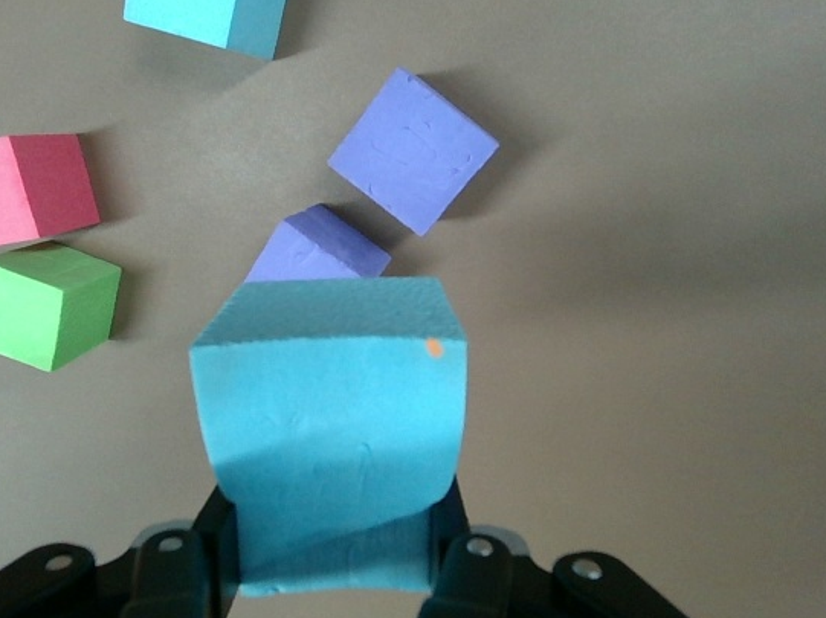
Prompt: From this photo, how wide is the light blue block located at x=330, y=383 in cm?
Response: Approx. 5.6 cm.

Prompt: Would you mind estimating how wide the purple cube located at x=414, y=150 is in cm?
Response: Approx. 6.0 cm.

Prompt: Depth to the purple cube located at x=414, y=150, please. I need it in cm.
Response: Approx. 29.0 cm.

Prompt: How far apart are the purple cube located at x=414, y=150 and the light blue block located at x=330, y=383 in real space, point to point in cm?
Response: Approx. 19.0 cm.

Prompt: what is distance of the light blue block located at x=330, y=383 to the camera
I need it in cm.
Response: Approx. 12.4 cm.

